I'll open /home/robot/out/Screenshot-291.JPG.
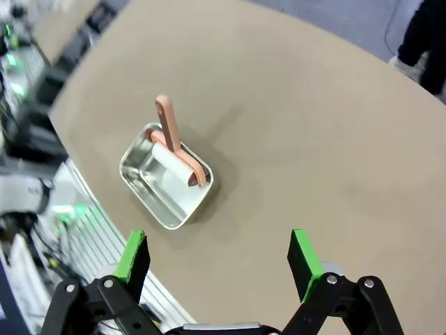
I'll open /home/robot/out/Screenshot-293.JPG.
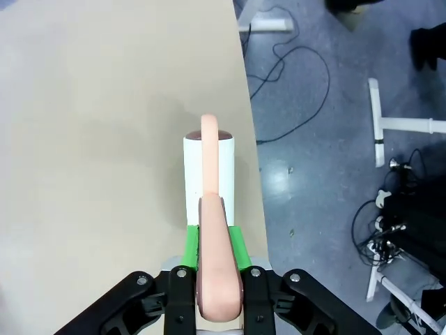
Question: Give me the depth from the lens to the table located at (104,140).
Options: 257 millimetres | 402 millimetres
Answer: 257 millimetres

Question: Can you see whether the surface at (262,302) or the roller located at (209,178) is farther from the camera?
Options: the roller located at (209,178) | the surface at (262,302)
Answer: the roller located at (209,178)

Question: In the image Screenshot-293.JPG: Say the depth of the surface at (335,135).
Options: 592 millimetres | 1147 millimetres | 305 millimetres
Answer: 1147 millimetres

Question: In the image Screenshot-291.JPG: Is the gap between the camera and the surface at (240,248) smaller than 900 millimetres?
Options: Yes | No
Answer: Yes

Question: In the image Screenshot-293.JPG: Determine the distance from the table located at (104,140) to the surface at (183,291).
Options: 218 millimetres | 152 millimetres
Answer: 218 millimetres

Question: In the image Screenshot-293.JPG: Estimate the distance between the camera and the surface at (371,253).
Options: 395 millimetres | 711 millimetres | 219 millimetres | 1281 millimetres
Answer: 1281 millimetres

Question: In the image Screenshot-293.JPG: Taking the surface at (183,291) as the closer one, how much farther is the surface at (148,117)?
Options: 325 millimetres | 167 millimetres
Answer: 167 millimetres

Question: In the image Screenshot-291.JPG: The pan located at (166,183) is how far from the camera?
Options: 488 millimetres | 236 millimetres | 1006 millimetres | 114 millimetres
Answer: 488 millimetres

